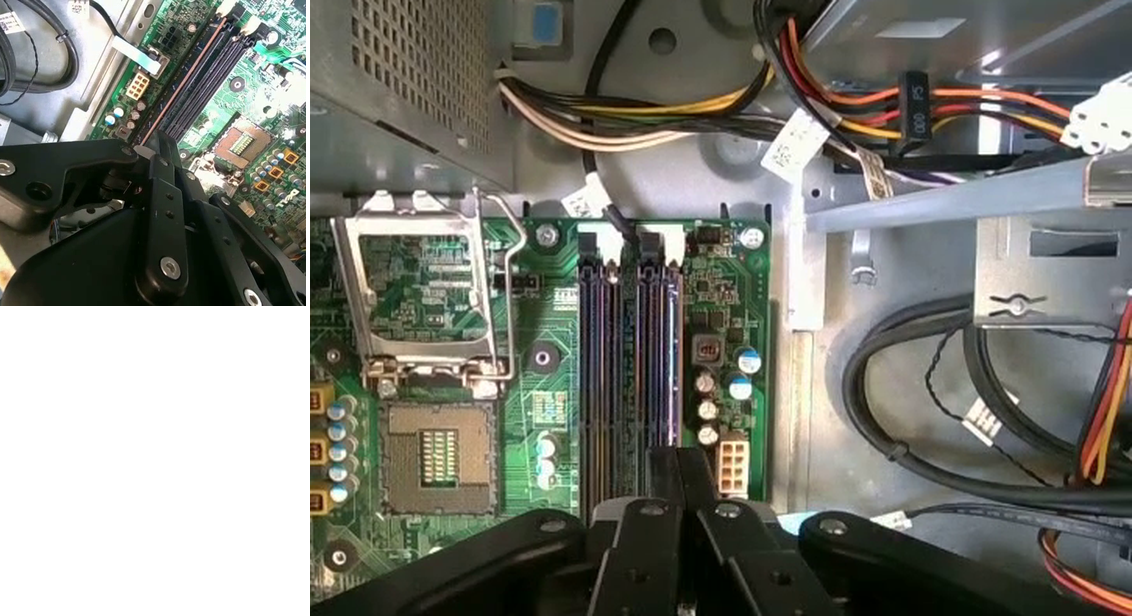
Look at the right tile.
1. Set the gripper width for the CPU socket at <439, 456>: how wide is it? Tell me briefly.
0.04 m
